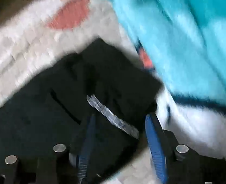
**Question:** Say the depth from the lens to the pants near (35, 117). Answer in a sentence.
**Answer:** The distance between the lens and the pants near (35, 117) is 9.1 inches.

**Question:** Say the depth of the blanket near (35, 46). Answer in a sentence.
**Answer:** The distance between the lens and the blanket near (35, 46) is 11.8 inches.

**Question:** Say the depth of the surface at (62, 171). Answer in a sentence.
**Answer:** The distance between the lens and the surface at (62, 171) is 2.8 inches.

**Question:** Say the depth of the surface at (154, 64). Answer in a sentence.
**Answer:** The distance between the lens and the surface at (154, 64) is 5.4 inches.

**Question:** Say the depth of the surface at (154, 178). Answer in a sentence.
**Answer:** The distance between the lens and the surface at (154, 178) is 6.7 inches.

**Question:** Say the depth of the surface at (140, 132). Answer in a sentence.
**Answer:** The distance between the lens and the surface at (140, 132) is 7.7 inches.

